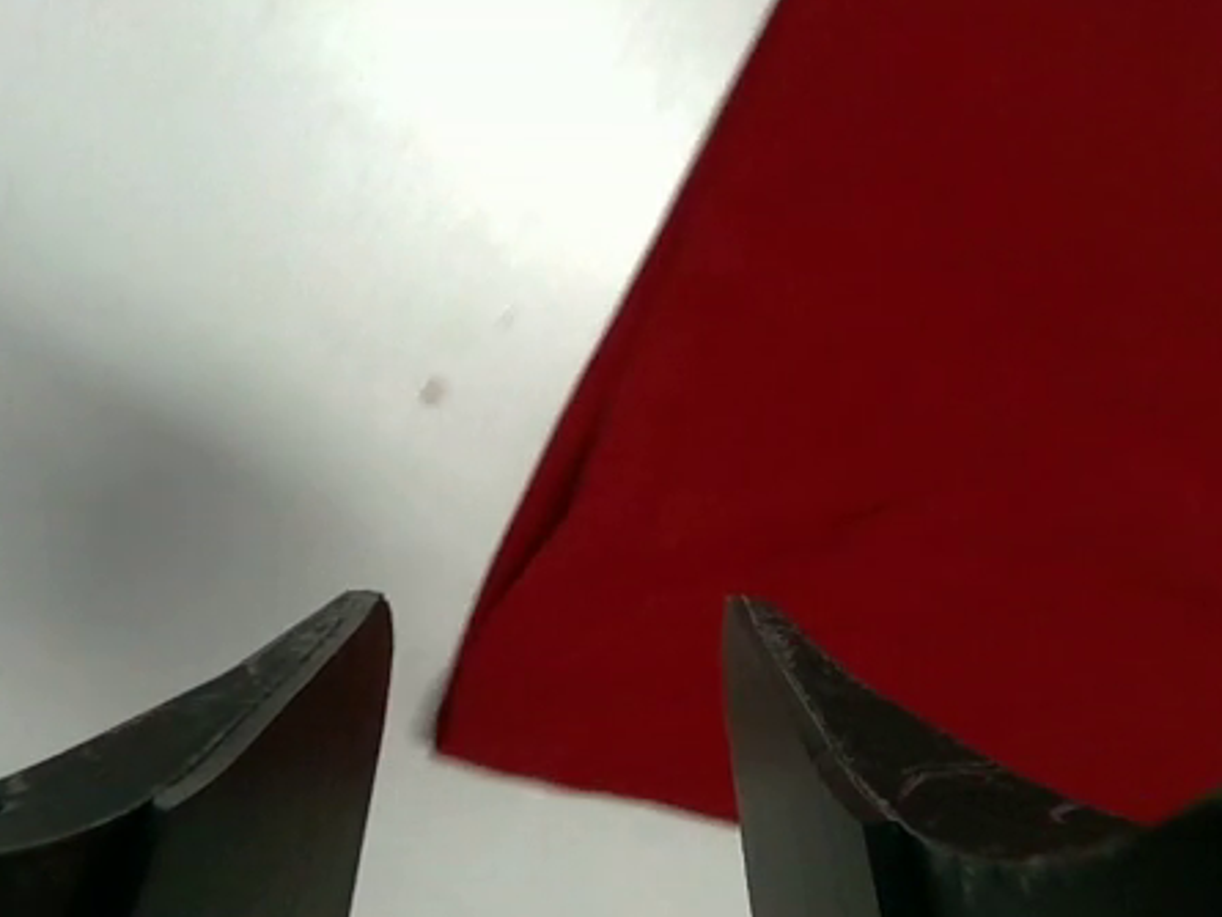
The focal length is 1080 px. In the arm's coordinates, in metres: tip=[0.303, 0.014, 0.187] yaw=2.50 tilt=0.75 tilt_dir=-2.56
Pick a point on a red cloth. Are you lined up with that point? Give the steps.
Red cloth: at (1047, 352)
Going straight down, the gripper lands at: (402, 453)
Error right in the picture: about 0.204 m
Error up in the picture: about 0.025 m
Picture right, in the arm's axes = (cos(yaw), sin(yaw)) = (cos(2.50), sin(2.50)) = (-0.801, 0.598)
Picture up, in the arm's axes = (-sin(yaw), cos(yaw)) = (-0.598, -0.801)
Move = error right * picture right + error up * picture up = 0.204 * (-0.801, 0.598) + 0.025 * (-0.598, -0.801) = (-0.178, 0.102) m
Target = tip + move = (0.303, 0.014) + (-0.178, 0.102) = (0.125, 0.116) m
Distance to move = sqrt((-0.178)^2 + 0.102^2) = 0.205 m
Lined up (within 0.02 m)? 0.205 >= 0.02, so no
